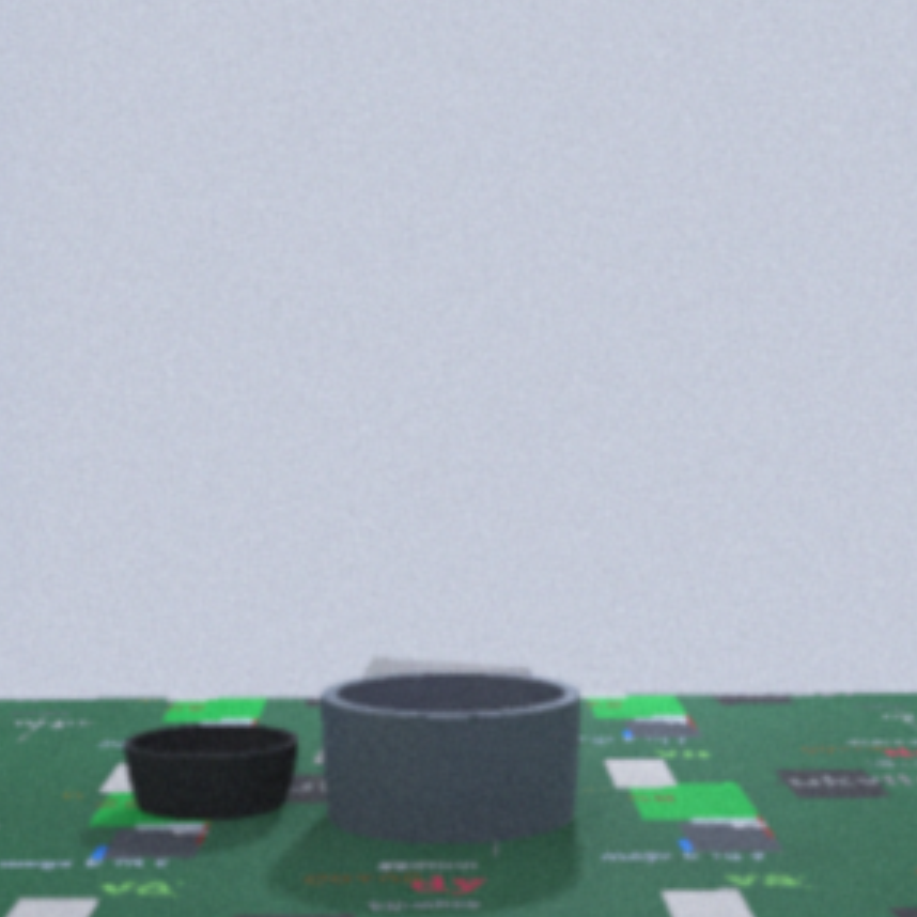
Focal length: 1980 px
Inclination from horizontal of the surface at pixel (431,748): 89°
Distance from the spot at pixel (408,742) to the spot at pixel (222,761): 5.9 centimetres
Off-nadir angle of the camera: 87°
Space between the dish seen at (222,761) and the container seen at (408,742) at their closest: 0.9 centimetres
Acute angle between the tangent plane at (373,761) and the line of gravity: 2°
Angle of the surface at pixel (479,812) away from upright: 5°
